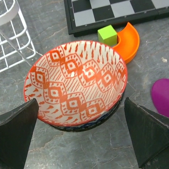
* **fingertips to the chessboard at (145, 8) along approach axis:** 190 millimetres
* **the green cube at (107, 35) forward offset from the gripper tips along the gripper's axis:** 139 millimetres
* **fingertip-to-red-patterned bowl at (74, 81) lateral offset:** Left by 9 millimetres
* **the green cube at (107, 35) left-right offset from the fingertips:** Right by 43 millimetres
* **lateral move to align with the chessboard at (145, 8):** Right by 112 millimetres
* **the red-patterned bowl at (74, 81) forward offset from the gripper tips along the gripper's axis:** 62 millimetres
